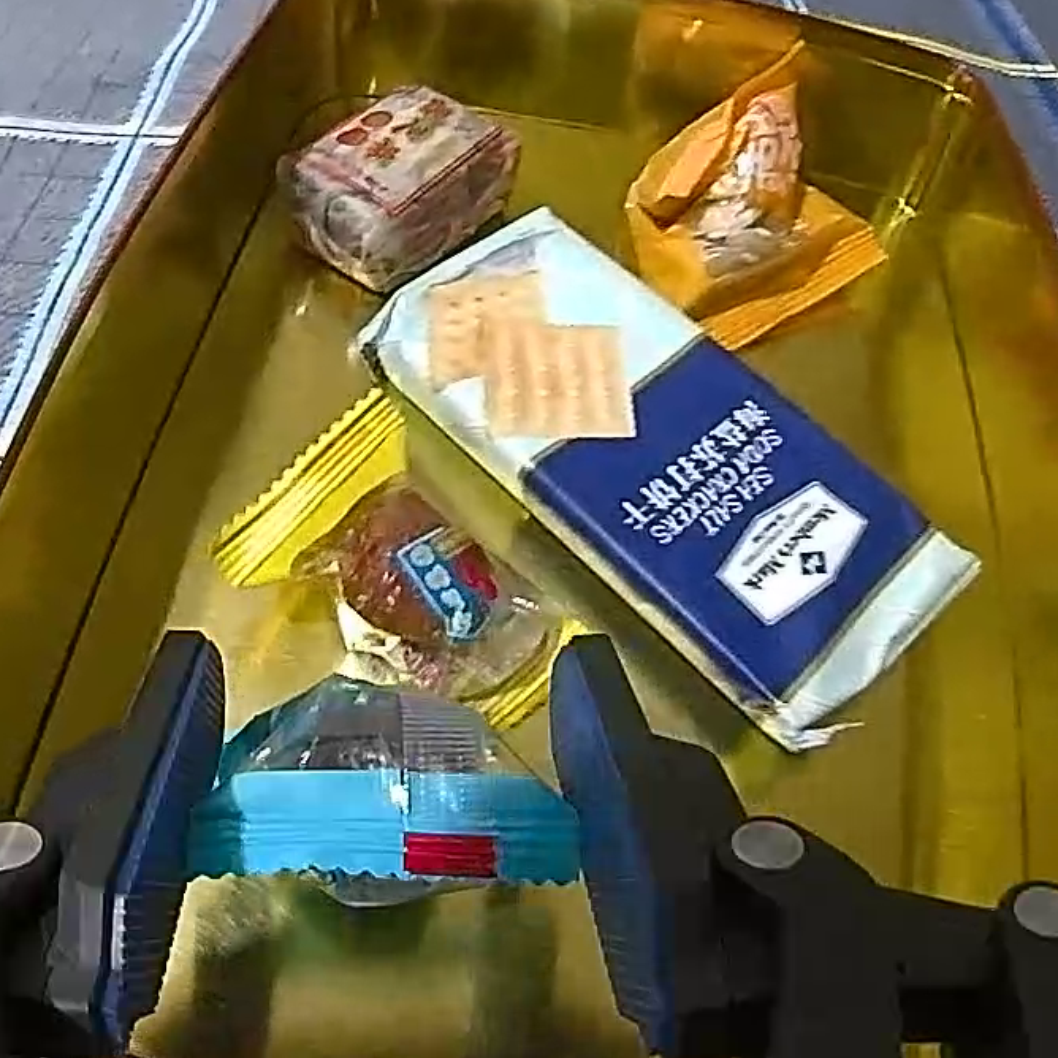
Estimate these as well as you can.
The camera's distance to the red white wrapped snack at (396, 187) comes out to 20.2 cm.
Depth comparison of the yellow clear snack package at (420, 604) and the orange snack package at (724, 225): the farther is the orange snack package.
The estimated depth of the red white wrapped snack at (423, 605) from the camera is 14.6 cm.
